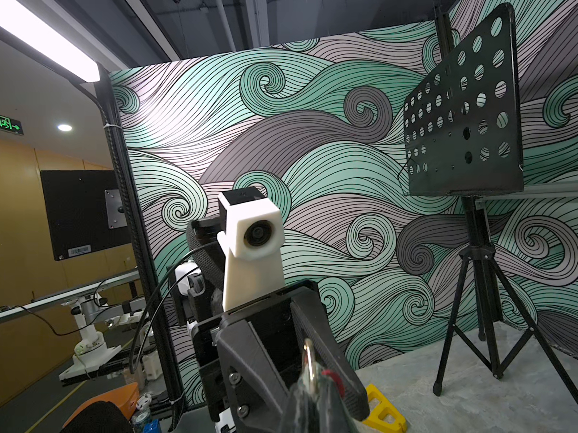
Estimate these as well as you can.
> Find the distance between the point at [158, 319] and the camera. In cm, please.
approximately 71.4 centimeters
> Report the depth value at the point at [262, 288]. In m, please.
approximately 0.181 meters
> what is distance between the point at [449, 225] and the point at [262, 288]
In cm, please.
approximately 78.9 centimeters
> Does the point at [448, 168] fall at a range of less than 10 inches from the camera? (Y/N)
N
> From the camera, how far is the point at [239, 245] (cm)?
approximately 15.5 centimeters
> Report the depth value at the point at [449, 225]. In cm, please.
approximately 75.2 centimeters
